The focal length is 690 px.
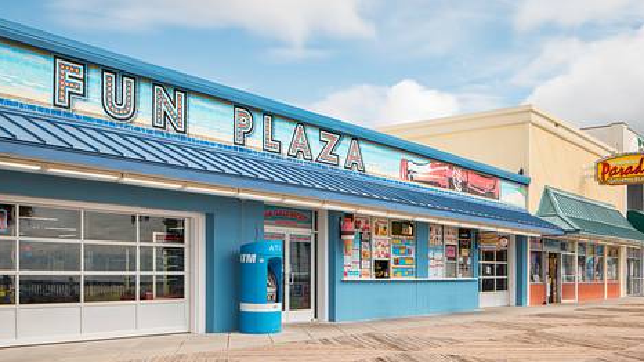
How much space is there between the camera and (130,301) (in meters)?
12.1

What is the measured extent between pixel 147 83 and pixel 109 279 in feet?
11.3

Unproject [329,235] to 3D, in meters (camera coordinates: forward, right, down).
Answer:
(15.98, 0.18, 1.26)

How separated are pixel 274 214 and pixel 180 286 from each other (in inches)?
112

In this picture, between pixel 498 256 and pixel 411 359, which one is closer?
pixel 411 359

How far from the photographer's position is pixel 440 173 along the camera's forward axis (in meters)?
20.4

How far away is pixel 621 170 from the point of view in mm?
28428

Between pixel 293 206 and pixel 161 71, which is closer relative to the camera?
pixel 161 71

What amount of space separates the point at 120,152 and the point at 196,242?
10.3ft

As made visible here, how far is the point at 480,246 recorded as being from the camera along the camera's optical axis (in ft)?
71.2

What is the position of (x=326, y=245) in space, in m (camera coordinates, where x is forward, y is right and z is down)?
(15.95, 0.12, 1.48)

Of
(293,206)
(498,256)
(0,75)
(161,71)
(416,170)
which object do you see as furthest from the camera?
(498,256)

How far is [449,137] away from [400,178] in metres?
8.78

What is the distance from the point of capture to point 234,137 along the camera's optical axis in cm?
1369

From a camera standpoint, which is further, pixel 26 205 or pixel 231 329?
pixel 231 329

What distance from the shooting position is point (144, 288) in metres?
12.3

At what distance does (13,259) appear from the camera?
34.5 ft

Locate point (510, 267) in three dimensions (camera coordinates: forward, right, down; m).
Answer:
(23.86, 6.56, 3.00)

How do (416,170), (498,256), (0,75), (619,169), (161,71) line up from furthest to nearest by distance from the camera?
(619,169), (498,256), (416,170), (161,71), (0,75)

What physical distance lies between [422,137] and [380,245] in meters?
10.9

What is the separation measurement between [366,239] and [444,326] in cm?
287

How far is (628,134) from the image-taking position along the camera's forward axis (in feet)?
119

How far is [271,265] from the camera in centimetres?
1356
